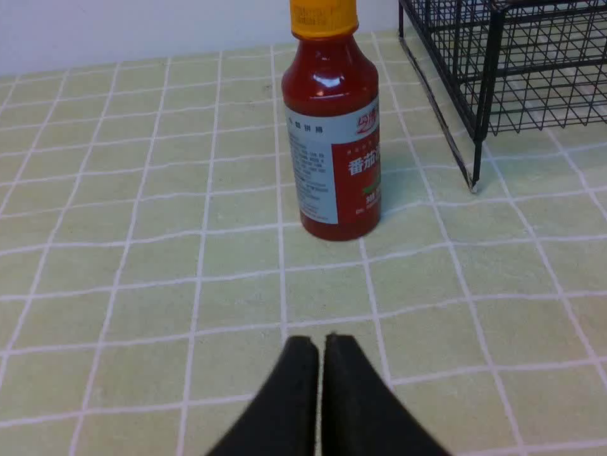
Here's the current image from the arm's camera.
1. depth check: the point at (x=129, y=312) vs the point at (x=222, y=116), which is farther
point at (x=222, y=116)
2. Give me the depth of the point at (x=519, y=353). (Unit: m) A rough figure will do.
0.27
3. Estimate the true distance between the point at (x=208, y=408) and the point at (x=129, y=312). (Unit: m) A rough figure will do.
0.08
